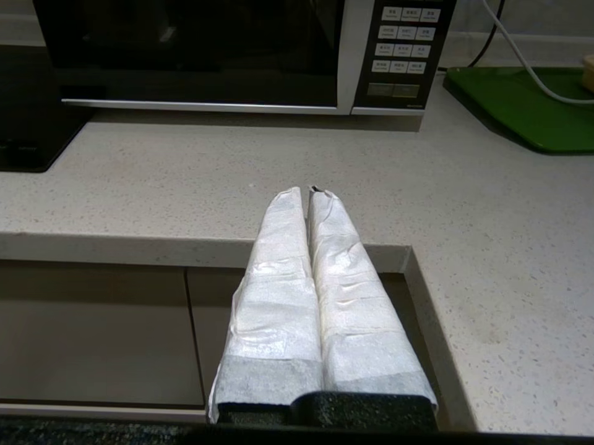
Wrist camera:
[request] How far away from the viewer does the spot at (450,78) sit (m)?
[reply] 0.647 m
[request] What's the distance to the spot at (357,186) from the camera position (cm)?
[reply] 42.6 cm
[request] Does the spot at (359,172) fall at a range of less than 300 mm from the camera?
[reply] No
